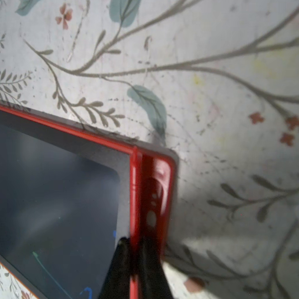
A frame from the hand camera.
Query: Let me check the distance from the stylus at x=134, y=190 to the point at x=155, y=48.
Result: Approximately 2.2 in
Query: What's the camera's distance to the stylus at x=134, y=190?
Result: Approximately 3.5 in
Query: Pick the nearer of the point at x=206, y=130 and the point at x=23, y=211.
Result: The point at x=206, y=130
Query: How far is it from the point at x=206, y=130 over to the point at x=32, y=172?
Result: Approximately 4.4 in
Query: Is the point at x=160, y=118 less than 2 in out from the lens? Yes or no?
Result: No
